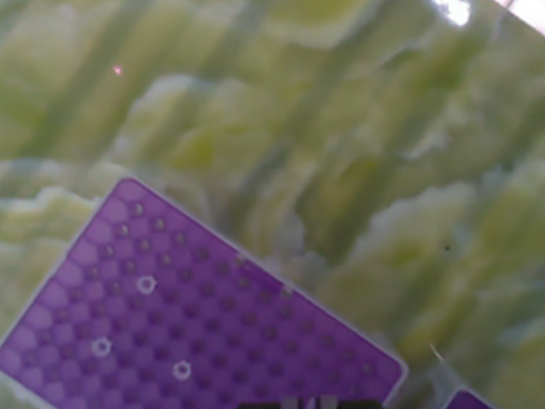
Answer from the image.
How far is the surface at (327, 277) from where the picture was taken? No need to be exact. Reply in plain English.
Roughly 33 cm.
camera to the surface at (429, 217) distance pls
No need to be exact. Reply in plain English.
About 33 cm from the camera.
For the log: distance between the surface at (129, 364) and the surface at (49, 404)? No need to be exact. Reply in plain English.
About 3 cm, straight-line.
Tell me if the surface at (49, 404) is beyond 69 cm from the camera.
no
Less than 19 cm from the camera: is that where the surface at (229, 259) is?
no
